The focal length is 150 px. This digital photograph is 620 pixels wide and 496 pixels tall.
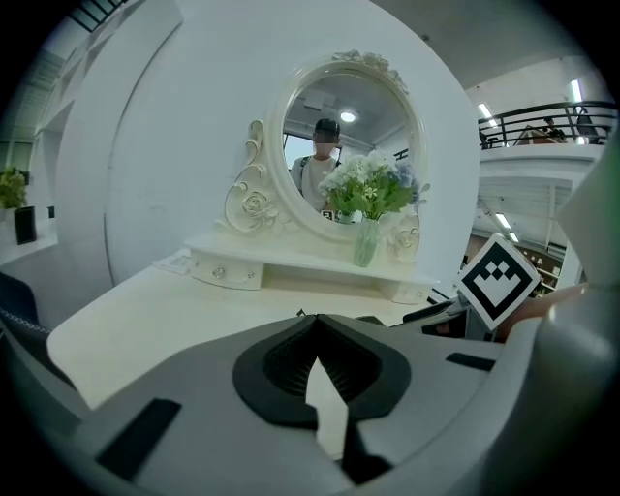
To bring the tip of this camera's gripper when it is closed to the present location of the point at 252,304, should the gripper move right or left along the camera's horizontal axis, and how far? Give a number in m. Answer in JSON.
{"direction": "left", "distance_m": 0.127}

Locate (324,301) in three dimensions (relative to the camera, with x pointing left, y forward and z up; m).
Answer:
(-0.030, 0.345, -0.138)

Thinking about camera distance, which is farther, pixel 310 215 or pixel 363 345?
pixel 310 215

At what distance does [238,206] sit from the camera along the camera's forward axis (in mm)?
362

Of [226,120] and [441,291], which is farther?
[441,291]

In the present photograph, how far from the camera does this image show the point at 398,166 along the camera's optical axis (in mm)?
269

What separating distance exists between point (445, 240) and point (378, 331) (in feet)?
2.573

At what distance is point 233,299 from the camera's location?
0.266 meters

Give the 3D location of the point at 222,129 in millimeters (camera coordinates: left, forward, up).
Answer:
(272, 333, 355)

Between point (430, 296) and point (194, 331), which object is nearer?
point (194, 331)

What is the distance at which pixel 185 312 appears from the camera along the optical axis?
19.0 cm

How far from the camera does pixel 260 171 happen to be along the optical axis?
13.57 inches

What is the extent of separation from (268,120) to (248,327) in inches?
18.82

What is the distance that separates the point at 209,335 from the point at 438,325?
303 mm

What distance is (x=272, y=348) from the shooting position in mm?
62

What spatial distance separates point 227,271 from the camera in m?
0.285

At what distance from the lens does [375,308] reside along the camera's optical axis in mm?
353

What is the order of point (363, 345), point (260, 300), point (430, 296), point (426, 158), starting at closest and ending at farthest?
point (363, 345) < point (260, 300) < point (426, 158) < point (430, 296)

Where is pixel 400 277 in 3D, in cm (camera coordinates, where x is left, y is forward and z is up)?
(-24.9, 36.9, -8.9)

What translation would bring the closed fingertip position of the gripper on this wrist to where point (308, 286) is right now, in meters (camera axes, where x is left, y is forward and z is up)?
(0.017, 0.293, -0.061)

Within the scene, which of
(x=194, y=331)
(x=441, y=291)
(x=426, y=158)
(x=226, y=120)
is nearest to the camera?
(x=194, y=331)

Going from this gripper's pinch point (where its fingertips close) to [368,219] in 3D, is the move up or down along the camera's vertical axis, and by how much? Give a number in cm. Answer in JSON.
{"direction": "up", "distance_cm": 12.0}

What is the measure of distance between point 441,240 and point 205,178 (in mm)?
968

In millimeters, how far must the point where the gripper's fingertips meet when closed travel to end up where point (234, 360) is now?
73

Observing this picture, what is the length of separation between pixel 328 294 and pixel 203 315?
0.964ft

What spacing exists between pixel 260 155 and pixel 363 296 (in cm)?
49.2

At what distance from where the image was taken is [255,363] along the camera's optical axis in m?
0.050
